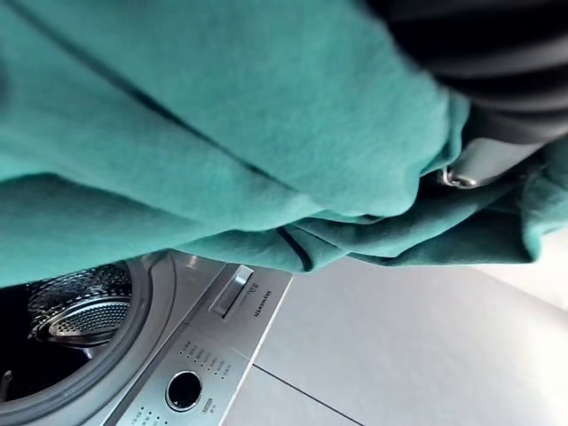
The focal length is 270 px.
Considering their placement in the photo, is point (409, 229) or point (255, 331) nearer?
point (409, 229)

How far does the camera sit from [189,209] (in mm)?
61

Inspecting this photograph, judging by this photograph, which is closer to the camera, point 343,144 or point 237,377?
point 343,144

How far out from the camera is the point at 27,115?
0.044 m

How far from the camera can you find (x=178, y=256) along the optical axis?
46.5 cm

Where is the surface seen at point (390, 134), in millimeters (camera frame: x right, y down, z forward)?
(22, -20, 62)

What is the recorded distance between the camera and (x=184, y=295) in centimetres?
41.3

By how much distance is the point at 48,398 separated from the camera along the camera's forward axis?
1.004 ft

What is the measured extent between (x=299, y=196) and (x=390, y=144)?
2.5cm

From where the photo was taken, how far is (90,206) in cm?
6.0

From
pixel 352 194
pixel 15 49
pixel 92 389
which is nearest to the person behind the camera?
pixel 15 49

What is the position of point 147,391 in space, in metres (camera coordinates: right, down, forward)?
(-0.176, 0.207, 0.318)

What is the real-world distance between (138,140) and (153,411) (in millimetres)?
373

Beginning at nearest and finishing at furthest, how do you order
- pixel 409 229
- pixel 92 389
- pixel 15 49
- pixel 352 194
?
pixel 15 49
pixel 352 194
pixel 409 229
pixel 92 389

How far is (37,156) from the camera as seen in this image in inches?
1.90

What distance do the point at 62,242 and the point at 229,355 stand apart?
0.356 metres

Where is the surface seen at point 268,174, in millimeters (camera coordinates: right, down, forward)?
(-6, -11, 65)

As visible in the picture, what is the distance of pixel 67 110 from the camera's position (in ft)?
0.148

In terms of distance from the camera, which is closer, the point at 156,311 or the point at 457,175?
the point at 457,175

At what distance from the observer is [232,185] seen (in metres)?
0.060

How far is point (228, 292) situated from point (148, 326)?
0.118 meters
